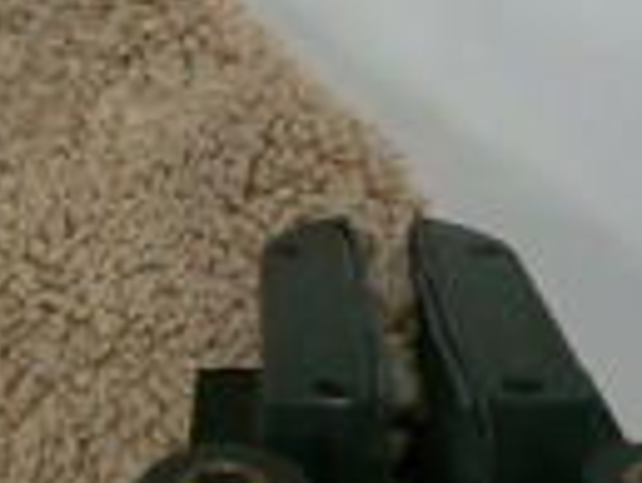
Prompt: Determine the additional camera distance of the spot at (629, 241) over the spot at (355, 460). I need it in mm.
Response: 61 mm

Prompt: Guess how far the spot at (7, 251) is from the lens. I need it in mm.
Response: 118 mm

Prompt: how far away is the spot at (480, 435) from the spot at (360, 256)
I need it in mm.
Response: 27 mm

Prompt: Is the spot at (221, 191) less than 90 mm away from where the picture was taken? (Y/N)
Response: N

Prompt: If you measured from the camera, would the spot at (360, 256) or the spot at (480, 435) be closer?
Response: the spot at (480, 435)

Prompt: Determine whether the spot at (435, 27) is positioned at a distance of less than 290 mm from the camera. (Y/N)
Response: Y

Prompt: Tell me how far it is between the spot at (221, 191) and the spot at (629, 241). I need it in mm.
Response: 52 mm

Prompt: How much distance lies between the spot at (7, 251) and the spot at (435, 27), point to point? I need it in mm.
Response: 70 mm

